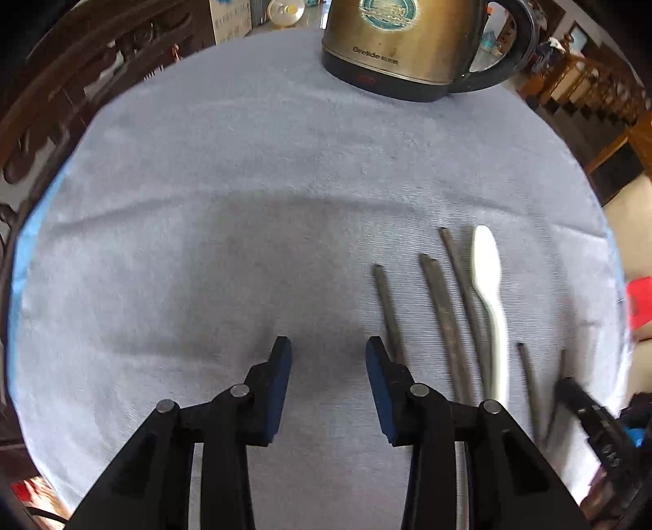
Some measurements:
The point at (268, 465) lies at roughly 0.101 metres from the camera.
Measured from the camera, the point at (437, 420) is 0.060 metres away.
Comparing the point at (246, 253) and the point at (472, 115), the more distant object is the point at (472, 115).
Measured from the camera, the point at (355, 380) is 0.118 metres away.
